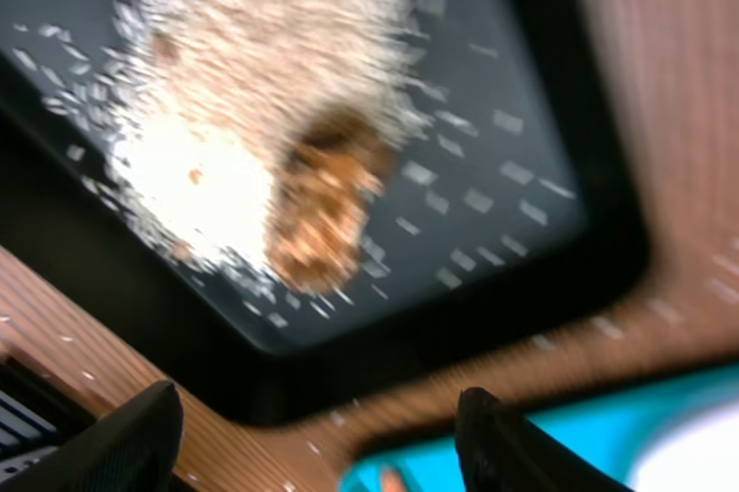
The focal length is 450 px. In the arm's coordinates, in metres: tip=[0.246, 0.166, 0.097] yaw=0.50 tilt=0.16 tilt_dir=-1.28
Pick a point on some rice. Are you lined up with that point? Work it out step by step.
Rice: pixel (278, 60)
Spot straight below the gripper: (326, 210)
Error right in the picture ≈ -0.017 m
Error up in the picture ≈ 0.049 m
Picture right, in the arm's axes = (cos(yaw), sin(yaw)) = (cos(0.50), sin(0.50)) = (0.878, 0.479)
Picture up, in the arm's axes = (-sin(yaw), cos(yaw)) = (-0.479, 0.878)
Move = error right × picture right + error up × picture up = -0.017 × (0.878, 0.479) + 0.049 × (-0.479, 0.878) = (-0.038, 0.035) m
Goal = tip + move = (0.246, 0.166) + (-0.038, 0.035) = (0.208, 0.201) m
Length of the move = √((-0.038)² + 0.035²) = 0.052 m
Lined up (within 0.02 m)? 0.052 ≥ 0.02, so no
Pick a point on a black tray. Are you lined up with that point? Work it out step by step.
Black tray: pixel (508, 56)
Spot straight below the gripper: (326, 210)
Error right in the picture ≈ 0.058 m
Error up in the picture ≈ 0.052 m
Picture right, in the arm's axes = (cos(yaw), sin(yaw)) = (cos(0.50), sin(0.50)) = (0.878, 0.479)
Picture up, in the arm's axes = (-sin(yaw), cos(yaw)) = (-0.479, 0.878)
Move = error right × picture right + error up × picture up = 0.058 × (0.878, 0.479) + 0.052 × (-0.479, 0.878) = (0.026, 0.073) m
Goal = tip + move = (0.246, 0.166) + (0.026, 0.073) = (0.272, 0.239) m
Length of the move = √(0.026² + 0.073²) = 0.077 m
Lined up (within 0.02 m)? 0.077 ≥ 0.02, so no
